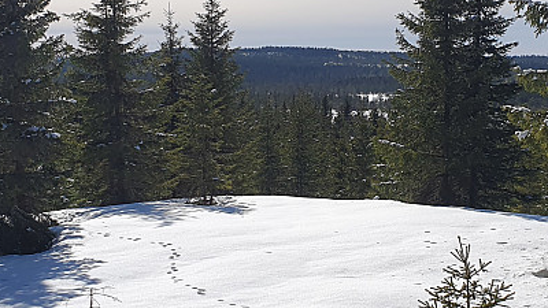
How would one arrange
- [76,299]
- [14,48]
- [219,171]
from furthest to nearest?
[219,171] > [14,48] > [76,299]

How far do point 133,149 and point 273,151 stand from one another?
26268 mm

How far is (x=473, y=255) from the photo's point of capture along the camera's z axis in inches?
504

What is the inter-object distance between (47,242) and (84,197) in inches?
610

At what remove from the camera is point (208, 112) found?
25466 millimetres

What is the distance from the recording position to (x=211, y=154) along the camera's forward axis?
2512 cm

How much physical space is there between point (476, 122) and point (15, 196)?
538 inches

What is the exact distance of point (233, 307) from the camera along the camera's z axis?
34.3 ft

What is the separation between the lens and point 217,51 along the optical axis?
35.3m

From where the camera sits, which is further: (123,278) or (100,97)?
(100,97)

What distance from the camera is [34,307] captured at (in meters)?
11.6

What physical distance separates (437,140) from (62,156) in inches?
460

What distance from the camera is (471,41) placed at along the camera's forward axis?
22.7 m

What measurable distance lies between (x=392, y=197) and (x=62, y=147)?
41.9 feet

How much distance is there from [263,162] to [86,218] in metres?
28.1

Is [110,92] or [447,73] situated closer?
[447,73]

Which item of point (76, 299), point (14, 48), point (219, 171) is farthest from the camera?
point (219, 171)

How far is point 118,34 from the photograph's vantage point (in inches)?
1100

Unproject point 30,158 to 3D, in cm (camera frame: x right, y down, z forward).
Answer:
(-663, 13, 2034)

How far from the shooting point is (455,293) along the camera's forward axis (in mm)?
6056

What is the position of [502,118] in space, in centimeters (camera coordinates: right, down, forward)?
(773, -120, 2251)

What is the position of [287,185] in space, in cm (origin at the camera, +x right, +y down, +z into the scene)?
(120, 249, 5426)

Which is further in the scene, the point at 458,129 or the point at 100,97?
the point at 100,97
